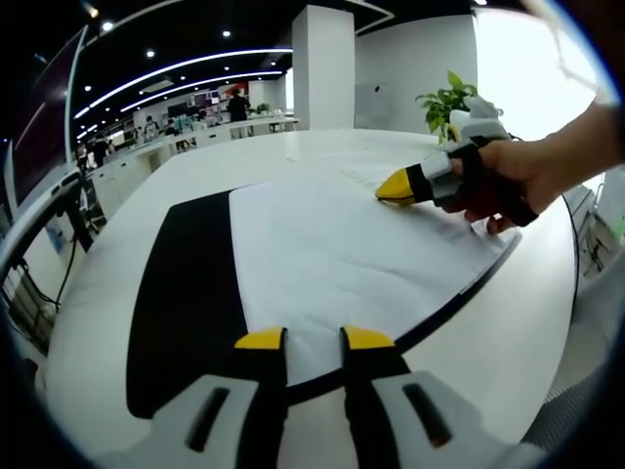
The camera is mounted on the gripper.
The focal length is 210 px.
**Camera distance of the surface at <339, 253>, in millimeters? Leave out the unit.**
181

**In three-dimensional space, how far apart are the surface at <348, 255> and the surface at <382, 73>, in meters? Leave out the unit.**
3.554

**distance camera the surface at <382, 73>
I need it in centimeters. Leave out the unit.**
239.4

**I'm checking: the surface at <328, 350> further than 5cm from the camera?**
yes

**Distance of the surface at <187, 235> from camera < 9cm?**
no

